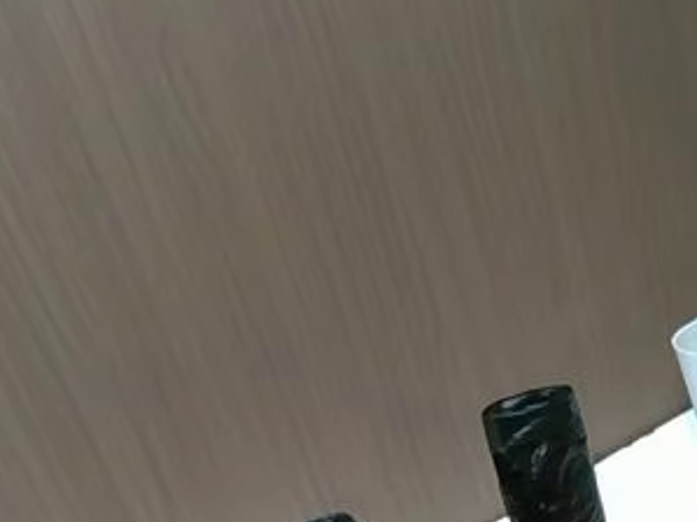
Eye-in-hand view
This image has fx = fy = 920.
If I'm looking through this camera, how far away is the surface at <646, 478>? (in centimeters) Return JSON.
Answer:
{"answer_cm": 62.9}
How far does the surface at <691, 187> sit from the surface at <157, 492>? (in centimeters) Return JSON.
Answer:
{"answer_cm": 43.7}
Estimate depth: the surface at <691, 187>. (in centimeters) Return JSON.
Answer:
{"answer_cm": 67.7}
